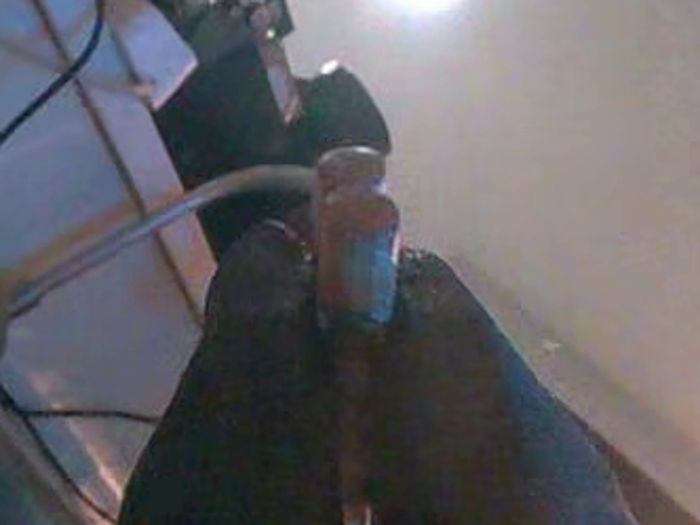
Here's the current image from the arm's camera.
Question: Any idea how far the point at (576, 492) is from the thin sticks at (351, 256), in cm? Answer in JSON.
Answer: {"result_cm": 3}

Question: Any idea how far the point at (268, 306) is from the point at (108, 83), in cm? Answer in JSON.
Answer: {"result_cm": 54}

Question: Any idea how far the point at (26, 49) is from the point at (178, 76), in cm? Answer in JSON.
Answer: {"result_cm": 11}

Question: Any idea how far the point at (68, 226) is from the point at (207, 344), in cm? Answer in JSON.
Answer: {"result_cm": 60}

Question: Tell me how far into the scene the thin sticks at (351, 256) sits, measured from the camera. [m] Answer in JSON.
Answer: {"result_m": 0.08}

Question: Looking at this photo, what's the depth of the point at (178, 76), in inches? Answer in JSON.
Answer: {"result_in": 23}

